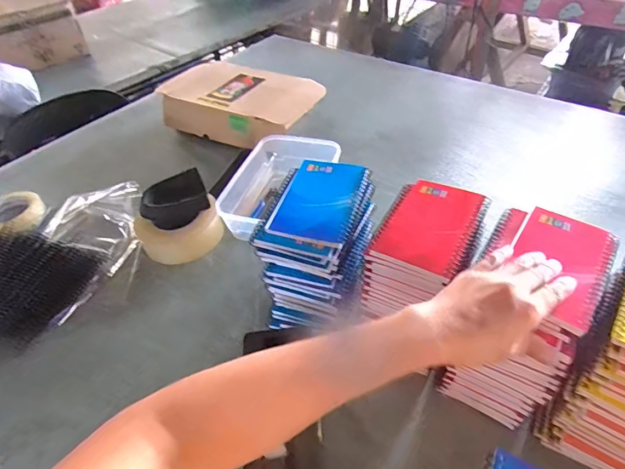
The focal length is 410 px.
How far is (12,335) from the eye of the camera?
67.0 centimetres

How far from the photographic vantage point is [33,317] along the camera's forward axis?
0.685 meters

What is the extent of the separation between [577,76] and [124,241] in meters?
2.122

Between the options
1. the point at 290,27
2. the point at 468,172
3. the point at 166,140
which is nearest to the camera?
the point at 468,172

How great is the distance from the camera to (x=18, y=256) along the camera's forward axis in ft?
2.264

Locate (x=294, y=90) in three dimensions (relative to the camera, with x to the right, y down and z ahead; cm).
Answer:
(-3.8, -32.9, 94.6)

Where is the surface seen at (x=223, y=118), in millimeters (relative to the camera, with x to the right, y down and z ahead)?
(-191, -253, 914)

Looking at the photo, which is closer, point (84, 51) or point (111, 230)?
point (111, 230)

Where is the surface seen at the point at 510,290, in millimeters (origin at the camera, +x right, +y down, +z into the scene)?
(149, 42, 303)

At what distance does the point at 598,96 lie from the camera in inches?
77.53

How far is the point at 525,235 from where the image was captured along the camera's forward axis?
39.9 cm

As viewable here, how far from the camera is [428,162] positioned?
823 mm

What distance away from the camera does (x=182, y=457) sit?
0.858 feet

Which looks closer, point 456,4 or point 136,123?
point 136,123

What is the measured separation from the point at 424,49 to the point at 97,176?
1280 millimetres

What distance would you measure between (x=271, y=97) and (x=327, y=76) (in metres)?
0.252

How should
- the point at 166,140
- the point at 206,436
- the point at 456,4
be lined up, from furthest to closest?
the point at 456,4
the point at 166,140
the point at 206,436

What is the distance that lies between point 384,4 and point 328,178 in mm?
2113

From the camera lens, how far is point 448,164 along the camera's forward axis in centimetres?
81.9

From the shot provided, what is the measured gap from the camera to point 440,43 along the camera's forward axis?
6.150 ft

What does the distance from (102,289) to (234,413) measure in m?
0.487

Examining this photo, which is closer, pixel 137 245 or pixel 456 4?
pixel 137 245

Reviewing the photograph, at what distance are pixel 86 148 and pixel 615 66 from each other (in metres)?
2.200
